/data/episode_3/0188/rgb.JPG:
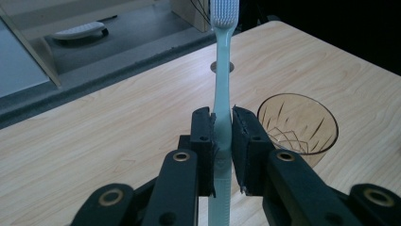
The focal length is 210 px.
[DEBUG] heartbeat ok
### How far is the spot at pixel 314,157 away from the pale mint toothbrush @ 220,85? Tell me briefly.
~13.4cm

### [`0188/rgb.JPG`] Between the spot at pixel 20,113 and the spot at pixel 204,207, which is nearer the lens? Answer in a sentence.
The spot at pixel 204,207 is the nearer one.

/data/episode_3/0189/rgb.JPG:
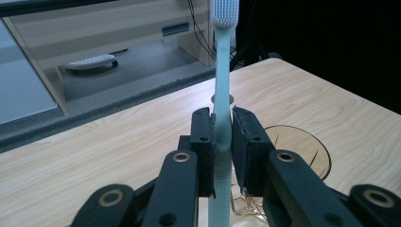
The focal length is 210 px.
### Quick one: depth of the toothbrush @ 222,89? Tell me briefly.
Depth: 10.4cm.

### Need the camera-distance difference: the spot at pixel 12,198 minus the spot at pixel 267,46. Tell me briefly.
-126.7cm, approximately.

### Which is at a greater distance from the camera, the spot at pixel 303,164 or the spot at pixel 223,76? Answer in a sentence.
The spot at pixel 223,76, it's more distant.

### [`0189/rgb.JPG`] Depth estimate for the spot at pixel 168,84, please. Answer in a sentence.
Its depth is about 156.6cm.

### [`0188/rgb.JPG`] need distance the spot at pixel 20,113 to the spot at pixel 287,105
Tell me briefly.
Looks like 146.1cm.

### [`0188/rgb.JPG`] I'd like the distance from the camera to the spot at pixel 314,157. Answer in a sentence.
The spot at pixel 314,157 sits about 18.3cm away.

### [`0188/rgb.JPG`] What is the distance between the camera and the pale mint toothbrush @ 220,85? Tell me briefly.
Estimated at 10.3cm.

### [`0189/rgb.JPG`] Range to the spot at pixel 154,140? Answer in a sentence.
It's 36.5cm away.

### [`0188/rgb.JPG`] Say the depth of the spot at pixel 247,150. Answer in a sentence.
It's about 7.8cm away.

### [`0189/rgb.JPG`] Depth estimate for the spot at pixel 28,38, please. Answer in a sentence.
The camera is 107.0cm from the spot at pixel 28,38.

